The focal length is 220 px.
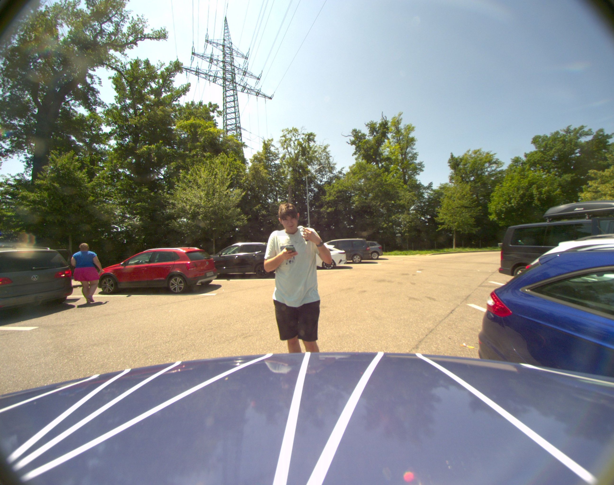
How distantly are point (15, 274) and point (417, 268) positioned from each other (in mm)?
15003

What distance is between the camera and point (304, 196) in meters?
28.5

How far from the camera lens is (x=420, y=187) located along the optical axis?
34684 millimetres

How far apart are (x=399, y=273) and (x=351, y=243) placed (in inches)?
189

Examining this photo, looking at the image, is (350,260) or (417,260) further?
(417,260)

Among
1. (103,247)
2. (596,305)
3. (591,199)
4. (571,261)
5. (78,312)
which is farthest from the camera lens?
(103,247)

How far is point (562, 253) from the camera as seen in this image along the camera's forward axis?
355 centimetres

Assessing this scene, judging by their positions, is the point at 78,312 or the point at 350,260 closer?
the point at 78,312

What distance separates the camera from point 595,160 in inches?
1711

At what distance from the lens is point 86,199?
39.4 feet

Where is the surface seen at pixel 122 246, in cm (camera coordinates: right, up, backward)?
(-1629, -13, -1890)

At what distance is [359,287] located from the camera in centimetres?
773

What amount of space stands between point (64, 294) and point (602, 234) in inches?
490

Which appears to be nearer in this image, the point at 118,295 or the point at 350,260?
the point at 118,295

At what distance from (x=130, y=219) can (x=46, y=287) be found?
17.4 metres

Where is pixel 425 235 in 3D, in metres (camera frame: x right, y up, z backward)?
(18.78, 1.54, -34.68)

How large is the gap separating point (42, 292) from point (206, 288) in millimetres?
3967

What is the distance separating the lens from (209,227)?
1644 centimetres

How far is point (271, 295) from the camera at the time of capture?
2.01m

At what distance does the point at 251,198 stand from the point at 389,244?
2229cm

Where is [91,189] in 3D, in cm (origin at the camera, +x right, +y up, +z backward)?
(-1236, 316, -1227)

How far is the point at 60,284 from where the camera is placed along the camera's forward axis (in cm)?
567

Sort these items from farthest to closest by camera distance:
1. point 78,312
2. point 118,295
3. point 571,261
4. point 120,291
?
point 118,295 > point 120,291 > point 78,312 > point 571,261
